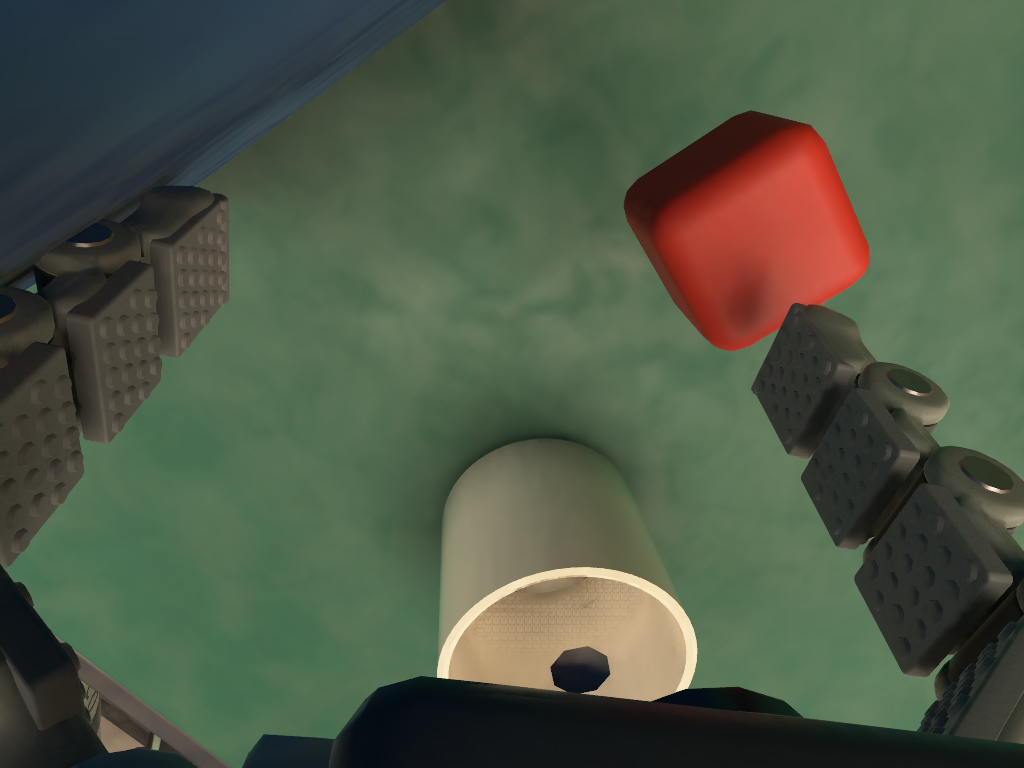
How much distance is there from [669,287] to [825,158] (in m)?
0.048

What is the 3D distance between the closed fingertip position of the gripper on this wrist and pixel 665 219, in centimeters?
4.4

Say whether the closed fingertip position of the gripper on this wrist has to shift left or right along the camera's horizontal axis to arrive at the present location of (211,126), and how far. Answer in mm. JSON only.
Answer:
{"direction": "left", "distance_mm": 39}

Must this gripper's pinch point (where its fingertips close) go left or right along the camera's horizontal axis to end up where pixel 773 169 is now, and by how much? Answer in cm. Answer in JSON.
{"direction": "right", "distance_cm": 5.8}

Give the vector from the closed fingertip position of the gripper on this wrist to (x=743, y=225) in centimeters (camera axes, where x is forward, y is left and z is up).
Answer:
(1.5, -5.3, 1.8)

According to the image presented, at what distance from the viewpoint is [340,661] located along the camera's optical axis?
15.02 inches

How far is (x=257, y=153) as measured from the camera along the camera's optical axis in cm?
27.0

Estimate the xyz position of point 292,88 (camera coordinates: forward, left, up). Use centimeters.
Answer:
(13.6, 4.1, 5.5)

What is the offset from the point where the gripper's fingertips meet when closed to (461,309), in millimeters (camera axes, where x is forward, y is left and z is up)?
(155, 20, 14)

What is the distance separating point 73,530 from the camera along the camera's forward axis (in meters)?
0.333

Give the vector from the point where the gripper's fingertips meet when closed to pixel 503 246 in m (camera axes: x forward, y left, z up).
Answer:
(0.145, 0.002, 0.038)

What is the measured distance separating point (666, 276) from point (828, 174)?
4.2 centimetres

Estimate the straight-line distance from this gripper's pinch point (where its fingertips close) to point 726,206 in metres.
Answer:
0.055

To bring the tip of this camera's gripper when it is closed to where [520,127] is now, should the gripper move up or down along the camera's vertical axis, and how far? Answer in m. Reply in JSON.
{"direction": "up", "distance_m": 0.079}

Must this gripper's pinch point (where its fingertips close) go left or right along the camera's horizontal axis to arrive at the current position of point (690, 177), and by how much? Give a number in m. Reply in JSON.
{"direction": "right", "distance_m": 0.042}

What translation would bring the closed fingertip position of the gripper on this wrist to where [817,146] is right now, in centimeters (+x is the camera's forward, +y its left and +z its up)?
(1.0, -6.7, 3.4)

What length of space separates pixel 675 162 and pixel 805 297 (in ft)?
0.152

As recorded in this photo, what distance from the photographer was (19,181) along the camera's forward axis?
1.77 inches

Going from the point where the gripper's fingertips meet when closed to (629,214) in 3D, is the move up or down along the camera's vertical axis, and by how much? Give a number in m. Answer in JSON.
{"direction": "up", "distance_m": 0.026}

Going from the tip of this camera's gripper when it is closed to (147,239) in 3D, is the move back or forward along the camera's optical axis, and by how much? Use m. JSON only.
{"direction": "back", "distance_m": 0.033}
